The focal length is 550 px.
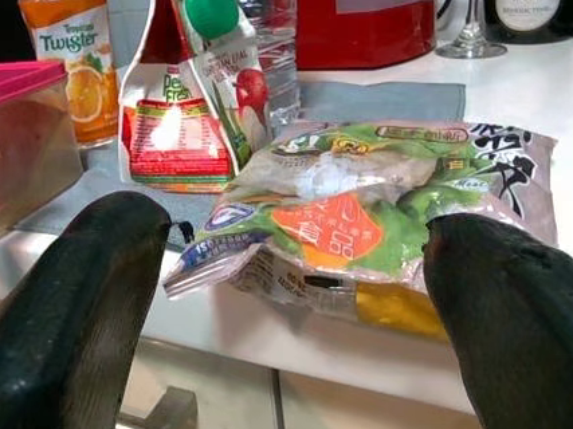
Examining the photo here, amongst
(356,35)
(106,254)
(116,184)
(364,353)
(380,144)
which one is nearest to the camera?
(106,254)

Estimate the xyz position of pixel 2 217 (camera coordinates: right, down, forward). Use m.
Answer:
(-0.138, 0.002, 0.254)

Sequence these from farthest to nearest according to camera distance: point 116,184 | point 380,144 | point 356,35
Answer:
1. point 356,35
2. point 116,184
3. point 380,144

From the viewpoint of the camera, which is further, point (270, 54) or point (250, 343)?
point (270, 54)

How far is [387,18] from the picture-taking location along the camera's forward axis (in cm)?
48.0

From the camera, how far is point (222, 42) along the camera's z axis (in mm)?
265

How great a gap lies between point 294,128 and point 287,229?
0.121 m

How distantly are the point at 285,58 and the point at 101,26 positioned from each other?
120 millimetres

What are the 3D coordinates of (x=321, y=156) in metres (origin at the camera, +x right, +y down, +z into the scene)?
(0.014, -0.025, 0.231)

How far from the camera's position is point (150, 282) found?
0.316 feet

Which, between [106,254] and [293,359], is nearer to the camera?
[106,254]

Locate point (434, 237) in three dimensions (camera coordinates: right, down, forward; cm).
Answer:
(2.8, 0.4, 10.5)

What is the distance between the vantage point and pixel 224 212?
179mm

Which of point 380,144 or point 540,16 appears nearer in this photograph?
point 380,144

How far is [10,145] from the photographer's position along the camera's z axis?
252 mm

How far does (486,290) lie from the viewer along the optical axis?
0.083m

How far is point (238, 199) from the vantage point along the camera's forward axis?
0.192m

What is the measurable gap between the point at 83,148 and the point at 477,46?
0.374 meters

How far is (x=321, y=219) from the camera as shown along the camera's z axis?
0.171 metres

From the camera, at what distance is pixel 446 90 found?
1.358ft

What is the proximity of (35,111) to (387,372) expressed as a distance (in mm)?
206

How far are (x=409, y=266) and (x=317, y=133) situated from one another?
109 millimetres

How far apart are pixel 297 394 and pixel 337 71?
34.1 centimetres
